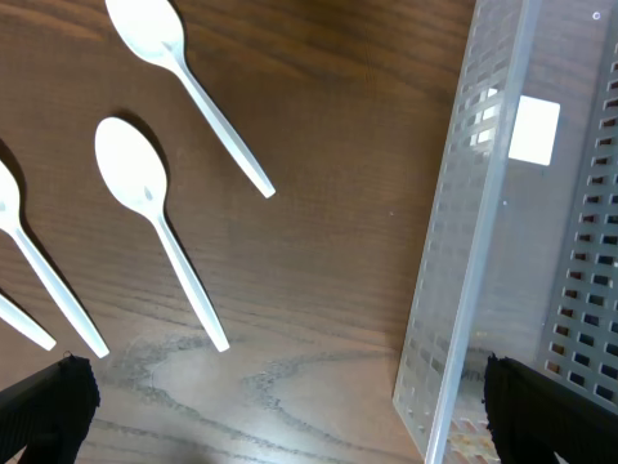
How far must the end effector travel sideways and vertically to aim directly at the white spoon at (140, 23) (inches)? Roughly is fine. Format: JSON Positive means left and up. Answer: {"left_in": 4, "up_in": 3}
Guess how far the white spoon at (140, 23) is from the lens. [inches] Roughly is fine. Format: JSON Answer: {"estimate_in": 10}
